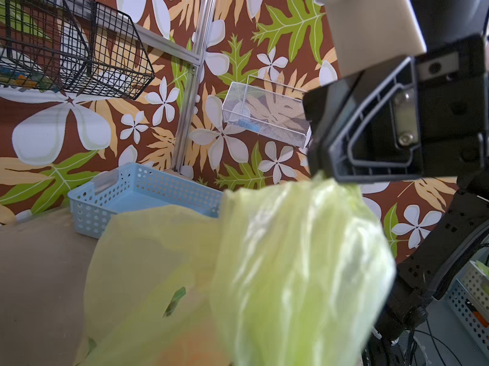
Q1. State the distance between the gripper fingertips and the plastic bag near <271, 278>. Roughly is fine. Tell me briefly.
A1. roughly 0.04 meters

